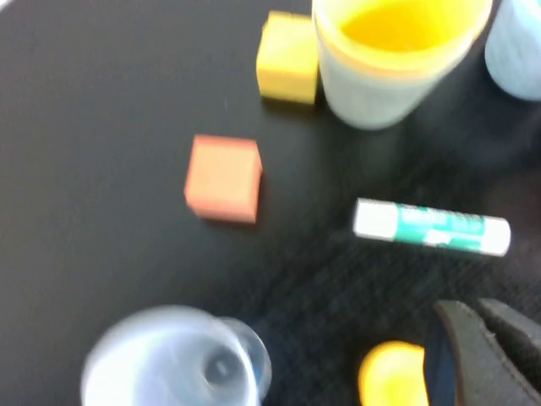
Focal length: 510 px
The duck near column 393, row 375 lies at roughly 26.4 centimeters from the camera.
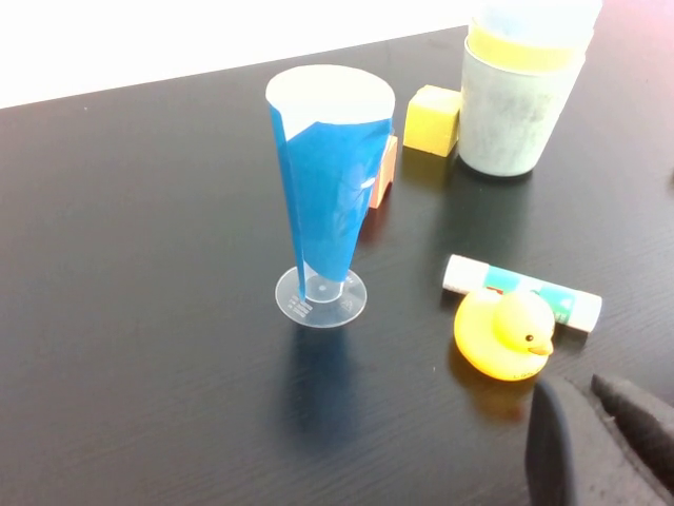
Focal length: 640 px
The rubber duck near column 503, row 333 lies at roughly 31.9 centimeters from the camera.
